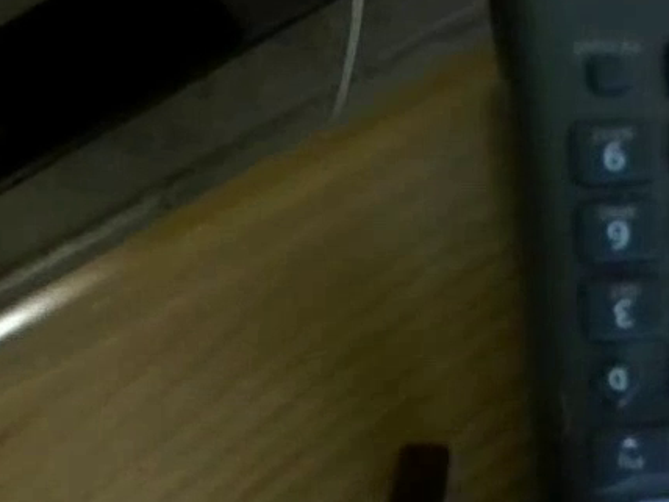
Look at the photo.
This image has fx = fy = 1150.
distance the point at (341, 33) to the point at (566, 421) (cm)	69
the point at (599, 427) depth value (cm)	14
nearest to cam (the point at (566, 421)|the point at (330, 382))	point at (566, 421)
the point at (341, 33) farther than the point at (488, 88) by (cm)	65
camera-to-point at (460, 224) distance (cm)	17
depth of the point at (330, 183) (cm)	17
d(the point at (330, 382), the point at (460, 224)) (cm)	3
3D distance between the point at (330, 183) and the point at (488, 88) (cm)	3
